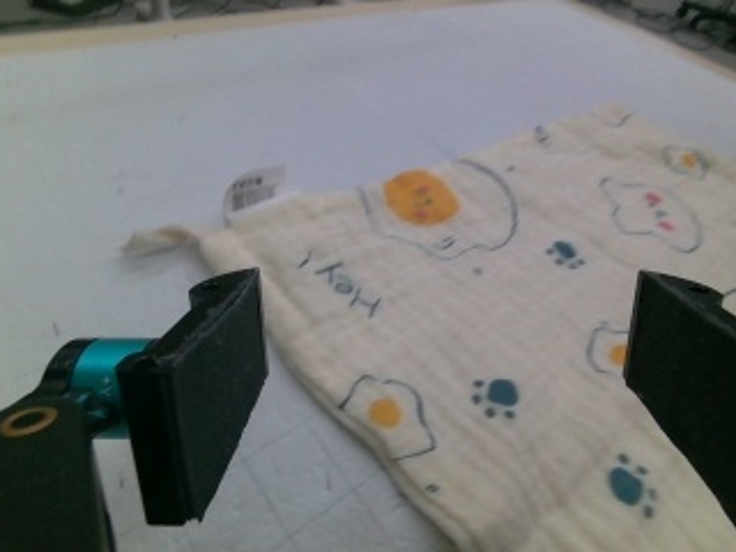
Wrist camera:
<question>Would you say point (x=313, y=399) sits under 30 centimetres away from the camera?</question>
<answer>Yes.</answer>
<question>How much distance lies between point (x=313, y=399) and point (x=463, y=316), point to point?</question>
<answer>Approximately 6.4 centimetres.</answer>
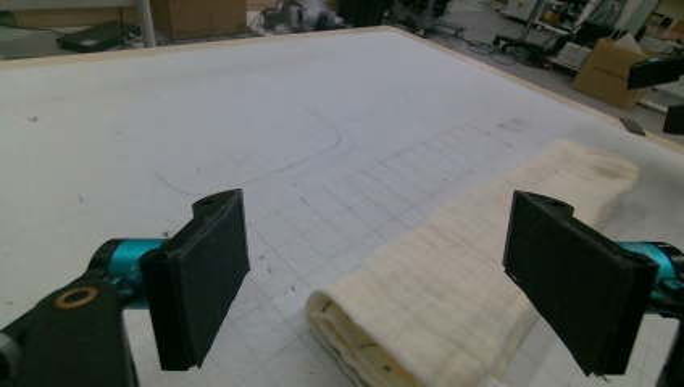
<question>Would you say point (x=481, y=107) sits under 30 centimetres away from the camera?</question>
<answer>No.</answer>
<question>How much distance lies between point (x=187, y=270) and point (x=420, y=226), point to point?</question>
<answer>Approximately 14.9 centimetres.</answer>
